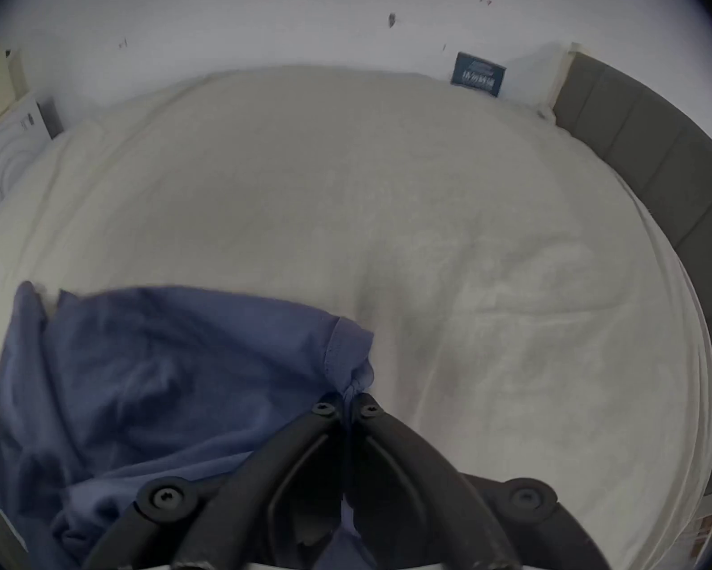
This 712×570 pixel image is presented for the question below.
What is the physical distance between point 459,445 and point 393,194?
0.201 meters

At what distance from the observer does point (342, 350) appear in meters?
0.120

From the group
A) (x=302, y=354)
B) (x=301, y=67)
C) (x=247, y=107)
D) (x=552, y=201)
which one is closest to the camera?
(x=302, y=354)

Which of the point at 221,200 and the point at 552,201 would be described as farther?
the point at 552,201

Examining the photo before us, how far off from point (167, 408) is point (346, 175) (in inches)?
9.30

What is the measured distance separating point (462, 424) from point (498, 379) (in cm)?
3.9

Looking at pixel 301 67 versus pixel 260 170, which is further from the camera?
pixel 301 67

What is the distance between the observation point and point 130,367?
0.116m

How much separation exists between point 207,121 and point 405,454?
18.08 inches

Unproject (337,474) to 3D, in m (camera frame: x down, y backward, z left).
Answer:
(0.073, -0.080, 0.007)

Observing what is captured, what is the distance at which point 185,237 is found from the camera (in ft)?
0.584

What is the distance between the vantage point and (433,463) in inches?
2.31

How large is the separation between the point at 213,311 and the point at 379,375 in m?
0.104

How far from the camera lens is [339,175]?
228mm

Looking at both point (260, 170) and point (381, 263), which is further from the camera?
point (260, 170)

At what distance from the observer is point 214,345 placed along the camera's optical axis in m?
0.136

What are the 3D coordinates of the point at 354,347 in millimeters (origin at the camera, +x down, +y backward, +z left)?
(30, -121, 1)

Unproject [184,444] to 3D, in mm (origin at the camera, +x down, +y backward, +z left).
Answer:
(91, -104, 97)

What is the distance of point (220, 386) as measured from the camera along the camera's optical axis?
4.96 inches

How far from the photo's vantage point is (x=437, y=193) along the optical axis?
22.6 cm

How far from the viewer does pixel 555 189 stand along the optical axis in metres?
0.265

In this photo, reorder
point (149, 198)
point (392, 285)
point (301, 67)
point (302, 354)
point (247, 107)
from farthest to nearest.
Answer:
point (301, 67), point (247, 107), point (149, 198), point (392, 285), point (302, 354)

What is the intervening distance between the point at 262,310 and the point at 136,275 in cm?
13.0
